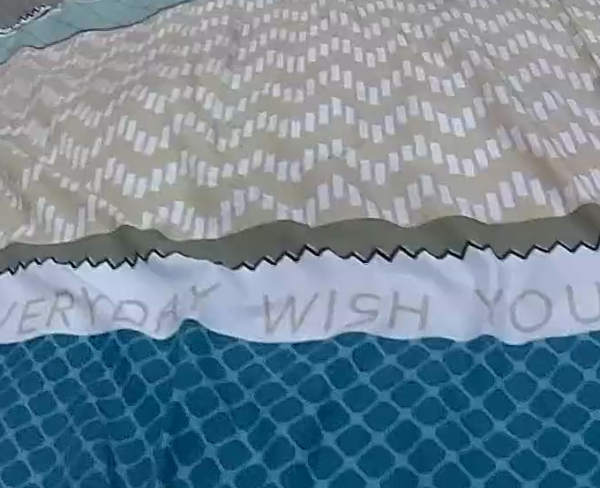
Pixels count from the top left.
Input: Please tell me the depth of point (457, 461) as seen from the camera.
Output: 7 inches
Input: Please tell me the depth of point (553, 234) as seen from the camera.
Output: 9 inches
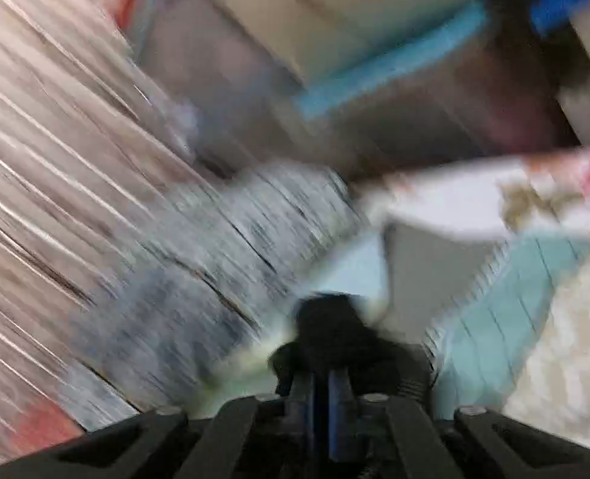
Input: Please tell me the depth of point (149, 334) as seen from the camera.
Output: 25 inches
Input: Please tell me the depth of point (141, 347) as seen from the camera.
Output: 25 inches
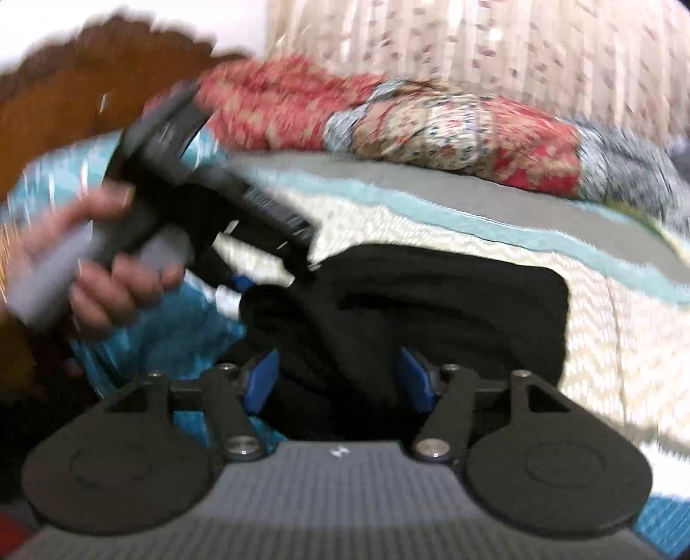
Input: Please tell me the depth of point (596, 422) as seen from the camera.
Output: 2 inches
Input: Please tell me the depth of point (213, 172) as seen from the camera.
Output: 6 inches
